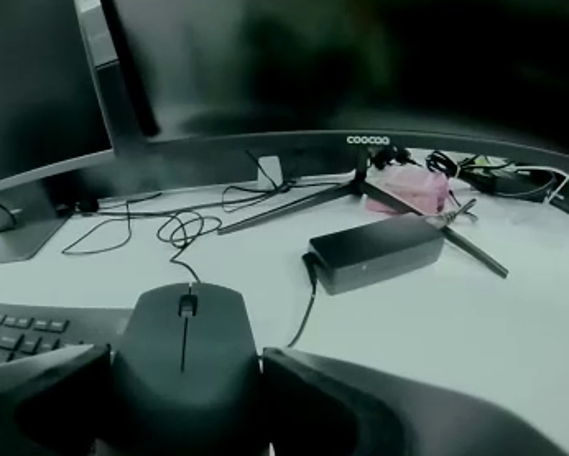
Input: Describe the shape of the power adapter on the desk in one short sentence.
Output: It is a long rectangular block.
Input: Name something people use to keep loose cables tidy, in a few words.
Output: Hook-and-loop cable ties
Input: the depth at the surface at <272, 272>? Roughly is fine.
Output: 10 inches
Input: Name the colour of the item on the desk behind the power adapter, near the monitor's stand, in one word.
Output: Pink
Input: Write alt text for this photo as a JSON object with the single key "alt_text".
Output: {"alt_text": "A computer mouse between gripper fingers above a desk with a monitor, a keyboard, a power adapter and tangled cables"}
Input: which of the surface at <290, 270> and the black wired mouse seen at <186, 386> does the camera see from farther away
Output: the surface at <290, 270>
